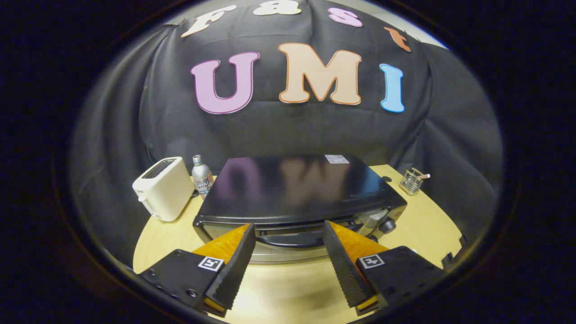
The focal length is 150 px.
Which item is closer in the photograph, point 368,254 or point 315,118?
point 368,254

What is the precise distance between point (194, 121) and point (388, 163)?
104.6 centimetres

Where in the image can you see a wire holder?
(411, 180)

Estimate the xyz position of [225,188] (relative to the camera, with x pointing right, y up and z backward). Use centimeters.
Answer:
(-10.4, -3.8, -21.5)

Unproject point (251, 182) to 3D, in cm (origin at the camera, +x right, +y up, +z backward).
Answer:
(-6.5, -2.8, -23.4)

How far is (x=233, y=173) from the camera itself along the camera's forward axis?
260 mm

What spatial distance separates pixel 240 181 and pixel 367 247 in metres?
0.21

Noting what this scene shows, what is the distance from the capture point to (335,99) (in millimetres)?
524

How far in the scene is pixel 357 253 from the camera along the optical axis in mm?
77

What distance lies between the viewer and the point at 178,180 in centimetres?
37.5

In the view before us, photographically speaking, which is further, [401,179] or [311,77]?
[401,179]

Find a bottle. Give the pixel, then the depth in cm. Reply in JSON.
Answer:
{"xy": [202, 176], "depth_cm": 37.2}

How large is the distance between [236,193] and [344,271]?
18.4 cm

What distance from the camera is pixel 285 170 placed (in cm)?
27.5

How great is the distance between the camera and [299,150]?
637 millimetres

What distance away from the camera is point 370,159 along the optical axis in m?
0.70

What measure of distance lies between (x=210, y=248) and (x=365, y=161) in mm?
778

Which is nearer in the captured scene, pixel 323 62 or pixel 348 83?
pixel 323 62

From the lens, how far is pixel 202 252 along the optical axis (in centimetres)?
7.3
